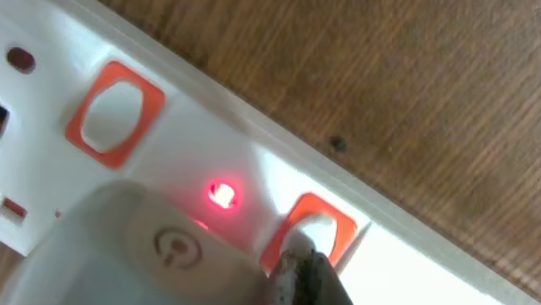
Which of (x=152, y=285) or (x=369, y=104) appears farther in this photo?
(x=369, y=104)

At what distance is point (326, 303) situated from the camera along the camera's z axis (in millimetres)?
69

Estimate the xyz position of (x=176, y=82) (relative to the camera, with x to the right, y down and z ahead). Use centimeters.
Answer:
(-2.2, -1.7, 9.8)

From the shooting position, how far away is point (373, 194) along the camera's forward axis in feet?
0.367

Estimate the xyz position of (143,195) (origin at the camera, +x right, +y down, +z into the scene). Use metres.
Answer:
(-0.026, 0.009, 0.091)

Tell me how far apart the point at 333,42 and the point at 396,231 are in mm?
50

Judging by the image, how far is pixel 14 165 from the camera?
0.358ft

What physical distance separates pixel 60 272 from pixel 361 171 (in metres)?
0.075

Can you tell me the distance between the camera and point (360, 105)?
0.109 meters

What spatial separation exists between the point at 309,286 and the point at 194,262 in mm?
22

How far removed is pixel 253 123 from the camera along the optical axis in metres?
0.105

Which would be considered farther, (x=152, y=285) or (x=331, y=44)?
(x=331, y=44)

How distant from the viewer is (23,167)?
10.9 cm

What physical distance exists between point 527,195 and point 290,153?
66mm

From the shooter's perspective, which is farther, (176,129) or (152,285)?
(176,129)

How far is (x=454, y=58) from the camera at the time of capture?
0.324ft

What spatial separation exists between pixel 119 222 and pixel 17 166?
0.045 meters

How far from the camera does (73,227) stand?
0.082m

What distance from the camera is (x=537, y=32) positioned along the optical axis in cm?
9.2

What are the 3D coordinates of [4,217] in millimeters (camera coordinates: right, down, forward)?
(-70, 17, 117)

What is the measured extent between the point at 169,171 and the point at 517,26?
3.54 inches
